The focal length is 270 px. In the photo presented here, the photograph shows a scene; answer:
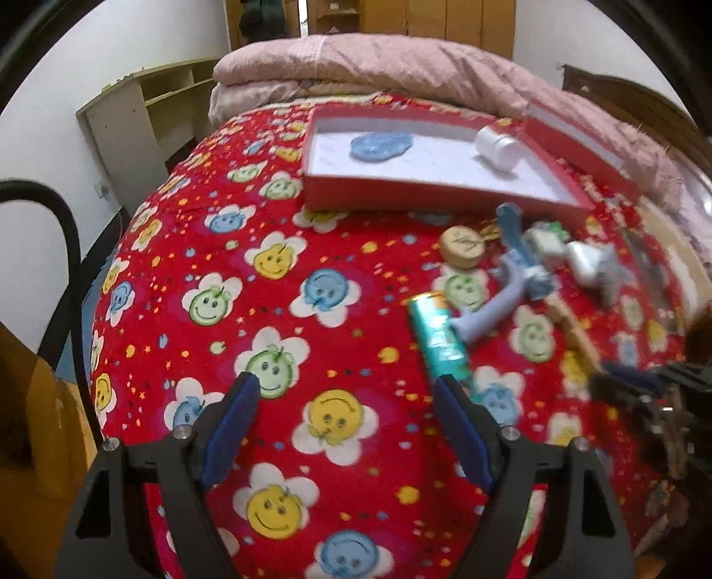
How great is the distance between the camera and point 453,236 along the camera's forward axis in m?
0.17

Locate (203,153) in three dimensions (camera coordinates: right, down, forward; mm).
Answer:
(-202, -216, 308)

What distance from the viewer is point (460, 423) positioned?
82 millimetres

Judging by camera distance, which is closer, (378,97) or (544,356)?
(544,356)

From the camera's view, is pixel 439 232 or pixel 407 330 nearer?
pixel 407 330

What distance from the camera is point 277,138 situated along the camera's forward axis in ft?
0.96

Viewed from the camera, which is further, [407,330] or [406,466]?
[407,330]

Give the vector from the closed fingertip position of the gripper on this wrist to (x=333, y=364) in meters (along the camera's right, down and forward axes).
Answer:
(-0.006, -0.003, 0.009)

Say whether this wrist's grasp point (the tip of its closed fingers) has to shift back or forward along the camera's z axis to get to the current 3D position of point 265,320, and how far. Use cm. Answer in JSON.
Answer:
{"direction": "forward", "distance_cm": 2.1}

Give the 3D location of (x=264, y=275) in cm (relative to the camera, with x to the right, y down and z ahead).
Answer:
(-5.1, -1.9, 16.6)

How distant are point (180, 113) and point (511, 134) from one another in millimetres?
1978

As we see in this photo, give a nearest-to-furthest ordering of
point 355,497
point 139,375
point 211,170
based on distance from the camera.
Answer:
1. point 355,497
2. point 139,375
3. point 211,170

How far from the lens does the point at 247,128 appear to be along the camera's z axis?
1.192 feet

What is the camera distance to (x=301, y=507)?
0.329 feet

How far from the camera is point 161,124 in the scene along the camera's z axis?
1.08 m

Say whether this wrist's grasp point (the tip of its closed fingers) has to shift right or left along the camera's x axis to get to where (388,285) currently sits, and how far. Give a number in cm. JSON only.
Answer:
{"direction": "right", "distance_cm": 2.6}

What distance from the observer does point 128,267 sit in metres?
0.17

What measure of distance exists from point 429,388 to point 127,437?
176 mm

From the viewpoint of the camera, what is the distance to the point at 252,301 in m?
0.16

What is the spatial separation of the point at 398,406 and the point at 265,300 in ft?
0.31

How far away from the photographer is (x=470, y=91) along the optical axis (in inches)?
20.56

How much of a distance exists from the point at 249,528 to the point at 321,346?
10.4cm

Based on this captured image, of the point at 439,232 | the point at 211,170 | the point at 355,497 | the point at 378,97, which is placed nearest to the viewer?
the point at 355,497

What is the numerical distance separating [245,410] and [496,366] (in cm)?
13.2

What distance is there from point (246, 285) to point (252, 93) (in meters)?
0.70

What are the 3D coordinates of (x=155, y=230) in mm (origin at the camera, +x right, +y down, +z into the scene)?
(-165, -65, 191)

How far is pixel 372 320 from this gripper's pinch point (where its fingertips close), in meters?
0.04
